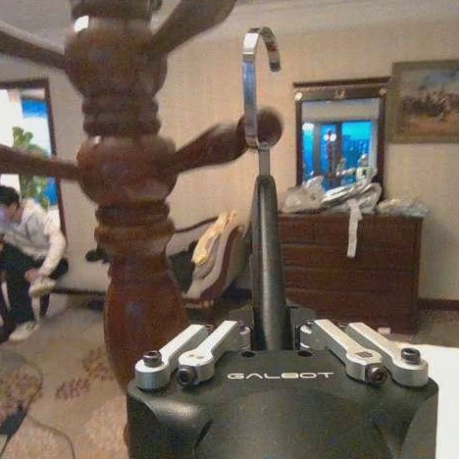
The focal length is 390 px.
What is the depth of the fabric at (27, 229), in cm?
294.2
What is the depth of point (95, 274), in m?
3.264
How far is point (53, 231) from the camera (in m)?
3.009
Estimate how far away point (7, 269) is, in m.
2.918
